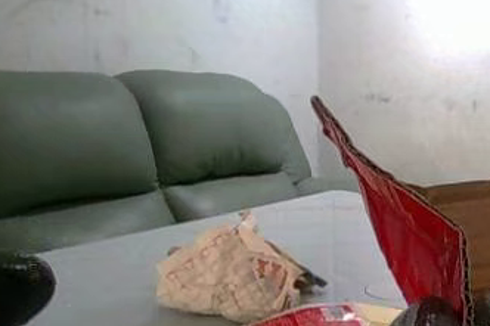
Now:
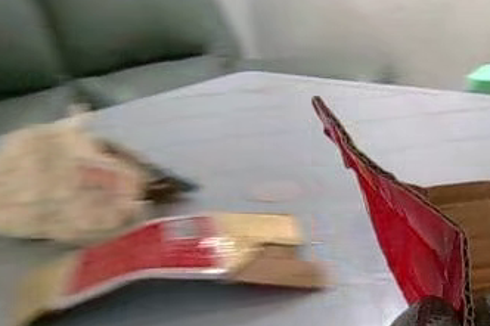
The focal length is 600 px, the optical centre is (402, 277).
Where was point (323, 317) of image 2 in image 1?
out of view
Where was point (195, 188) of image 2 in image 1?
[325, 283]
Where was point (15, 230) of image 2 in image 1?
[193, 306]
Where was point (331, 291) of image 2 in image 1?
out of view
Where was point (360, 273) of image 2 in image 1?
out of view
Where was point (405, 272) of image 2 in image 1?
on the gripper
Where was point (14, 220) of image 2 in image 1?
[194, 298]
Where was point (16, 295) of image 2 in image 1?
out of view
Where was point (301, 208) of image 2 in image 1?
hidden
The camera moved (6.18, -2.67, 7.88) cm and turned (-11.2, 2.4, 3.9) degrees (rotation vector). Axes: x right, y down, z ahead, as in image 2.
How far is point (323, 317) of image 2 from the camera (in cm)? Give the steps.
In image 1: out of view, so can't triangulate
Depth ≈ 32.0 cm
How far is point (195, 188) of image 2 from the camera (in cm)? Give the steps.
In image 1: (325, 283)
Lens distortion: small
Without the rotation = (325, 283) rotated by (11.2, -2.4, -3.9) degrees = (294, 170)
Shift in x = 294 - 195 = 99 px
Pixels from centre = 294 - 402 = -108 px
Depth = (focal length · move right - pixels from centre · move ahead) / shift = (600 · 6.18 - (-108) · 7.88) / 99 = (3708 - (-851.04)) / 99 = 4559.04 / 99 = 46.1 cm
